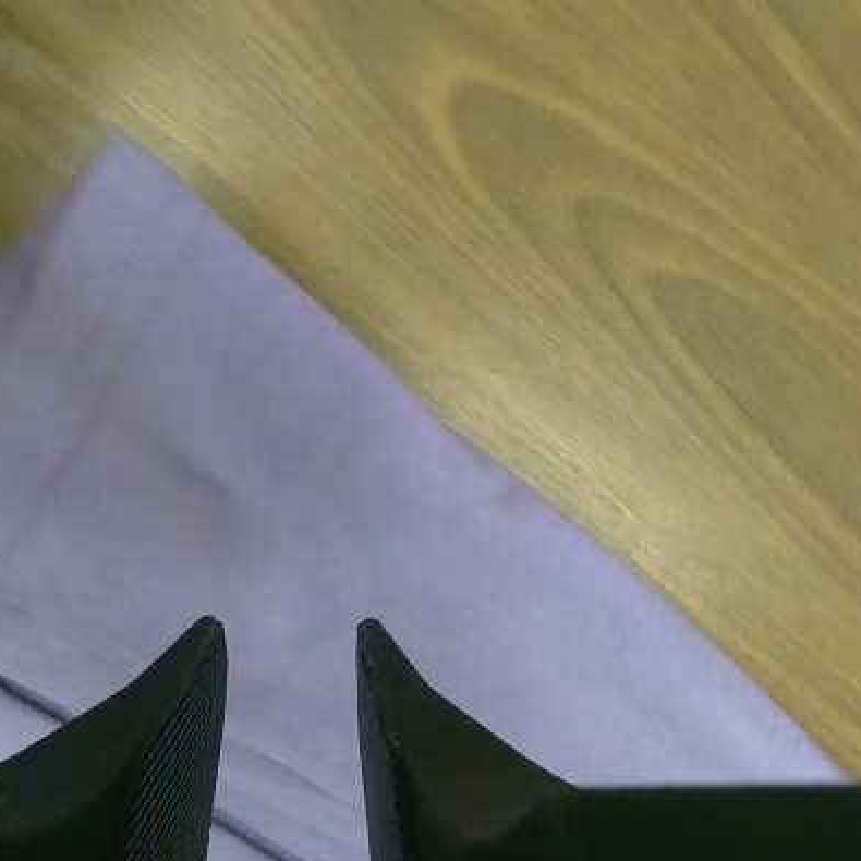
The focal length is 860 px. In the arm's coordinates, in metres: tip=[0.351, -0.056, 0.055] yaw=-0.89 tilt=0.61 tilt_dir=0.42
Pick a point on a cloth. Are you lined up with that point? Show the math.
Cloth: pixel (138, 441)
Where the gripper would land if lowered vertically: (260, 566)
Gap right in the image ≈ -0.024 m
Gap up in the image ≈ 0.029 m
Image right, in the arm's axes = (cos(yaw), sin(yaw)) = (cos(-0.89), sin(-0.89)) = (0.629, -0.777)
Image up, in the arm's axes = (-sin(yaw), cos(yaw)) = (0.777, 0.629)
Move = gap right × image right + gap up × image up = -0.024 × (0.629, -0.777) + 0.029 × (0.777, 0.629) = (0.007, 0.037) m
New position = tip + move = (0.351, -0.056) + (0.007, 0.037) = (0.358, -0.019) m
Length of the move = √(0.007² + 0.037²) = 0.038 m
Lined up (within 0.02 m)? 0.038 ≥ 0.02, so no
